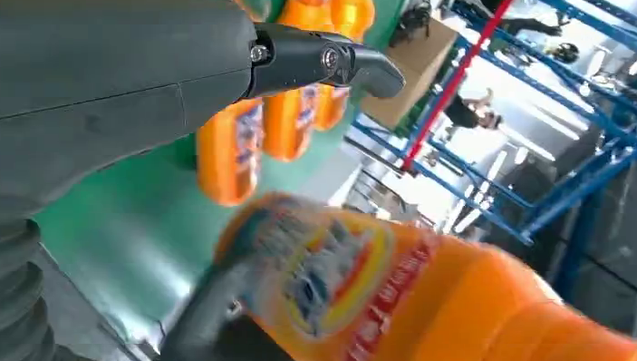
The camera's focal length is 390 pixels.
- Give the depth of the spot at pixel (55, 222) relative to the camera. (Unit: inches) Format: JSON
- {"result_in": 11.9}
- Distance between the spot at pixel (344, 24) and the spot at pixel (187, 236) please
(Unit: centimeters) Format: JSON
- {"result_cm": 35.0}
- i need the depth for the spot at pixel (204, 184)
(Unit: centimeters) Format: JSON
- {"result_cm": 46.3}
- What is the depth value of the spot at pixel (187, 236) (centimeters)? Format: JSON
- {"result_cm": 53.6}
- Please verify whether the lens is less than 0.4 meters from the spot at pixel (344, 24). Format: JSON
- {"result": false}
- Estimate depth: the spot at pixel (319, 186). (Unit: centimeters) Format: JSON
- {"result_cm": 194.3}
